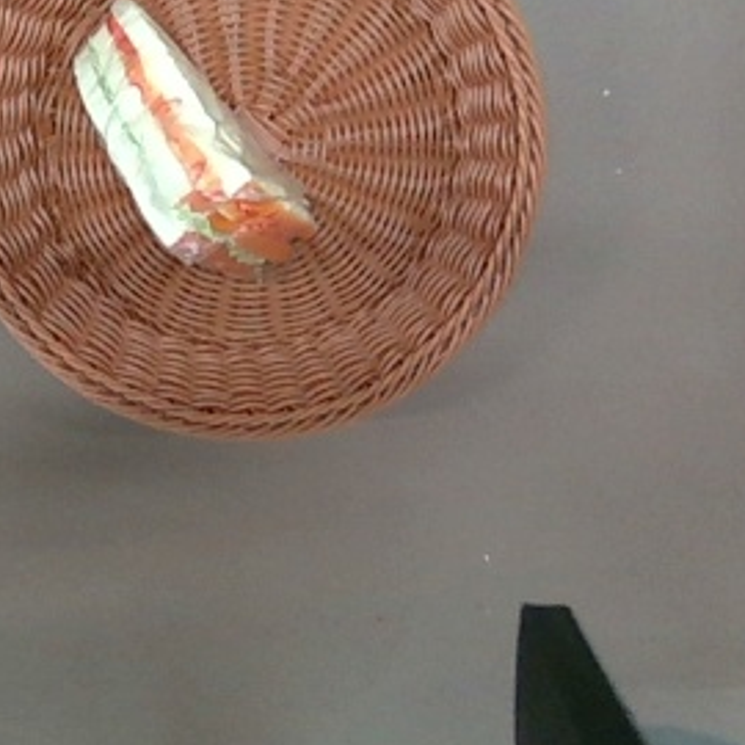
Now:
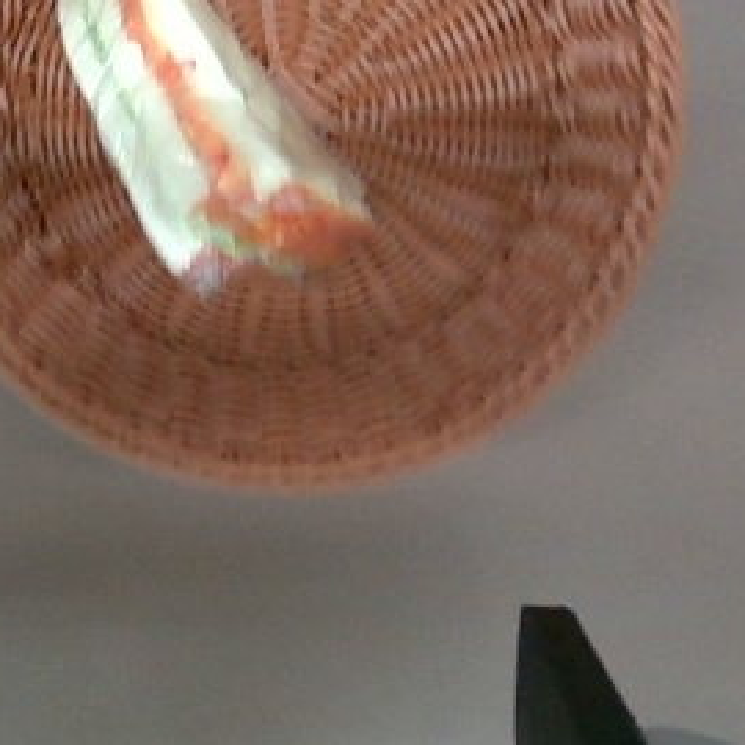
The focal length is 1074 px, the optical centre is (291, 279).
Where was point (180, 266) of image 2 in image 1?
[171, 241]
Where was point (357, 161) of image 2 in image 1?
[303, 180]
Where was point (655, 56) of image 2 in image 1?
[522, 97]
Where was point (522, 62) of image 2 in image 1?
[429, 105]
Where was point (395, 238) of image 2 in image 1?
[334, 239]
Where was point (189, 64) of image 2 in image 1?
[175, 101]
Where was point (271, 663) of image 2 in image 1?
[241, 603]
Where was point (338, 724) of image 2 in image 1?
[296, 657]
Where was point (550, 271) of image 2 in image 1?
[452, 264]
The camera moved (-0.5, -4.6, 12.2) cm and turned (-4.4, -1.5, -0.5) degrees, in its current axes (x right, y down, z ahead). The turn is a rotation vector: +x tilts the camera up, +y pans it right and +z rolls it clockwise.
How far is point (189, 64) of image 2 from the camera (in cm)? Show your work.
Match in image 1: (175, 101)
Lens distortion: small
Corrected for the turn = (175, 101) rotated by (4.4, 1.5, 0.5) degrees = (204, 15)
Shift in y = 15 - 64 = -49 px
Pixels from centre = 15 - 279 = -264 px
Depth = (focal length * move down - pixels from centre * move ahead) / shift = (1074 * (-4.6) - (-264) * 12.2) / (-49) = (-4940.4 - (-3220.8)) / (-49) = -1719.6 / (-49) = 35.1 cm
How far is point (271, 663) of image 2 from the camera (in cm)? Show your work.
Match in image 1: (241, 603)
Lens distortion: small
Corrected for the turn = (241, 603) rotated by (4.4, 1.5, 0.5) degrees = (267, 514)
Shift in y = 514 - 663 = -149 px
Pixels from centre = 514 - 279 = 235 px
Depth = (focal length * move down - pixels from centre * move ahead) / shift = (1074 * (-4.6) - 235 * 12.2) / (-149) = (-4940.4 - 2867) / (-149) = -7807.4 / (-149) = 52.4 cm
